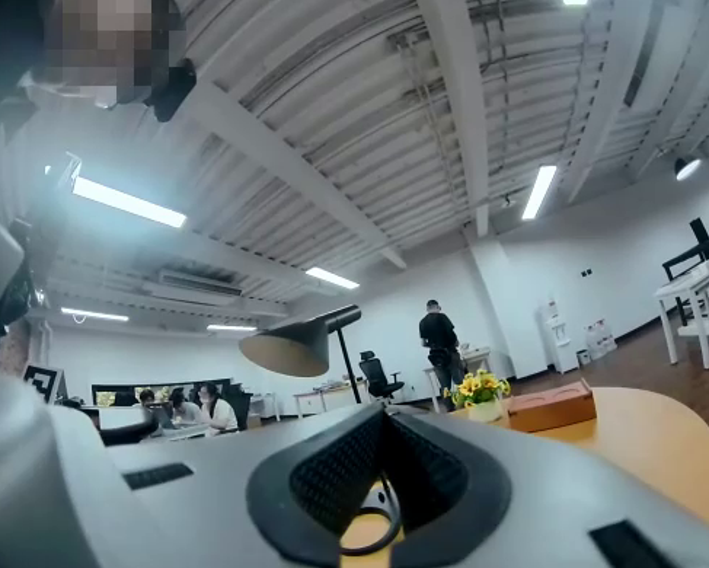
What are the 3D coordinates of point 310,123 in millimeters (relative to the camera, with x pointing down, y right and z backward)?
(-1389, -409, -1666)

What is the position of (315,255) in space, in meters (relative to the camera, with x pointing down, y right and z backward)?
(-0.498, -0.692, -3.831)

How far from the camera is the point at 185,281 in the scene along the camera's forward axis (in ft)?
10.182

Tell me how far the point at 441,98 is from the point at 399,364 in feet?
13.484

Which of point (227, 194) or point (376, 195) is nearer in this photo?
point (227, 194)

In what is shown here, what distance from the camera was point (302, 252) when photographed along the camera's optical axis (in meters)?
3.646

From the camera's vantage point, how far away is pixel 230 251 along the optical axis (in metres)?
2.993

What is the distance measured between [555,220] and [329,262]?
4.356 meters

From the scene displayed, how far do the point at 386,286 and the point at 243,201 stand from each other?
3.027 metres

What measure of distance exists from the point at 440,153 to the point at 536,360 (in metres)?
3.396

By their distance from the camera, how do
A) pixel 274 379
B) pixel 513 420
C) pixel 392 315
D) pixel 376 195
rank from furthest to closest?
pixel 274 379
pixel 392 315
pixel 376 195
pixel 513 420

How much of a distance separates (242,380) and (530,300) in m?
7.090

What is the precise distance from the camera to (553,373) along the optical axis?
7.970 feet

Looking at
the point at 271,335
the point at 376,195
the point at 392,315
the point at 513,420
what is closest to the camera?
the point at 271,335

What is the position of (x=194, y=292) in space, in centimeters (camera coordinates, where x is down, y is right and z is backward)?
(11.8, -270.5, -333.5)

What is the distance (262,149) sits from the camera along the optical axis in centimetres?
158.5

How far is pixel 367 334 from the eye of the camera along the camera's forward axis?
14.688ft

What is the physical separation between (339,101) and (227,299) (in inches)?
149.12

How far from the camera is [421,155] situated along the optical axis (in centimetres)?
216.3

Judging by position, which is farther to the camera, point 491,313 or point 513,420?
point 491,313

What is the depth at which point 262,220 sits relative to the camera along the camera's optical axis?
2718 millimetres

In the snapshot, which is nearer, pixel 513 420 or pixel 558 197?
pixel 513 420

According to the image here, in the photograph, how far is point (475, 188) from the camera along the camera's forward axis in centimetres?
234.4
